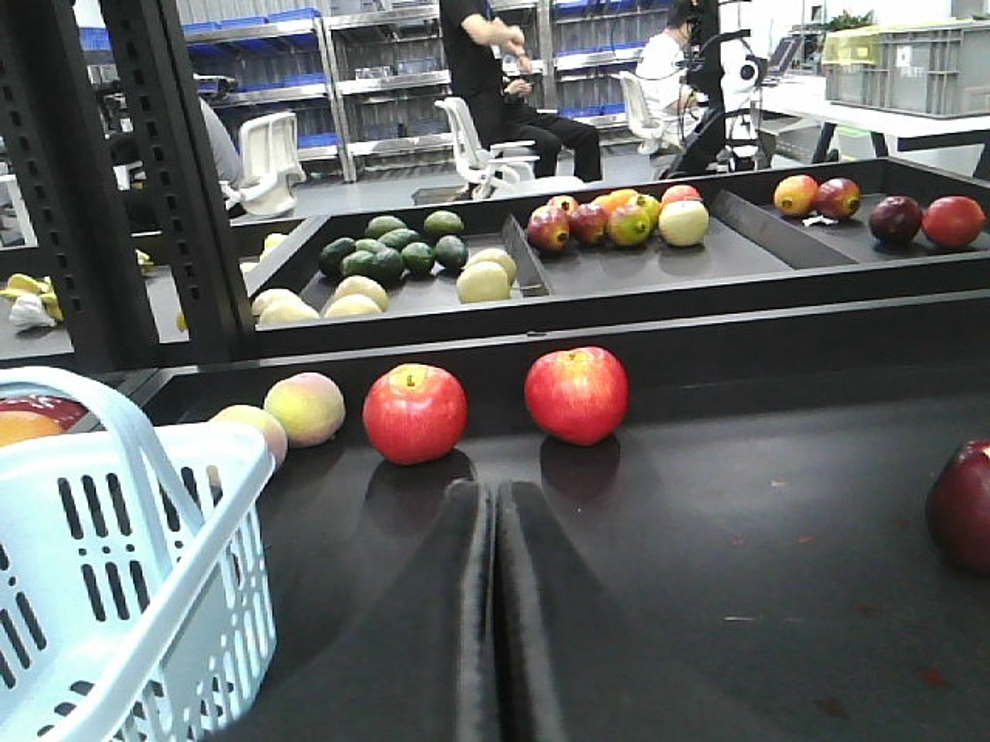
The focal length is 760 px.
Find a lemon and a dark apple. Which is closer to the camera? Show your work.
Lemon: pixel (483, 282), depth ≈ 104.1 cm
Dark apple: pixel (576, 387), depth ≈ 68.7 cm
Depths: 68.7 < 104.1
Answer: dark apple
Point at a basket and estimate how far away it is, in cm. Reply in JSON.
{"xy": [139, 633], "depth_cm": 30.7}
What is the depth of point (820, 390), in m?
0.774
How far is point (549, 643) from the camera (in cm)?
7.3
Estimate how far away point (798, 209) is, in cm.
140.8
